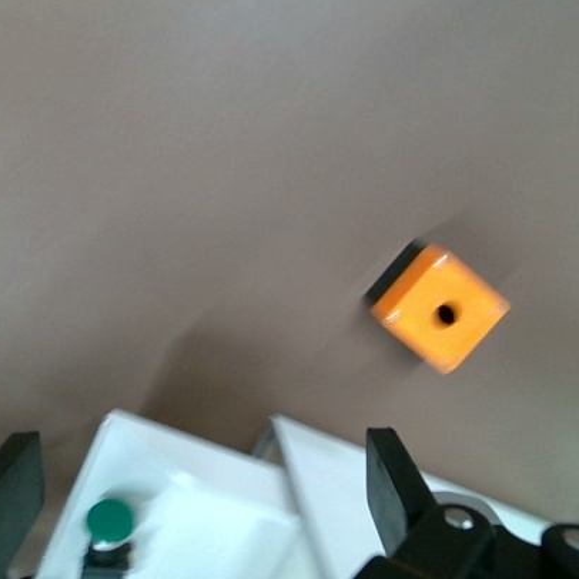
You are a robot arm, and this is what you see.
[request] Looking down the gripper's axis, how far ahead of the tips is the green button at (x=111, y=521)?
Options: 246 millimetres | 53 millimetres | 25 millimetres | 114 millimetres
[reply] 246 millimetres
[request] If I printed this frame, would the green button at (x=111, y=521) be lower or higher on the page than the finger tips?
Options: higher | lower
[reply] lower
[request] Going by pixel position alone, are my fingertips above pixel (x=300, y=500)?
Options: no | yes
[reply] yes
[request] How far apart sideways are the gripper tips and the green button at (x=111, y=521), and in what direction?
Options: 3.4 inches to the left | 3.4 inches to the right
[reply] 3.4 inches to the left
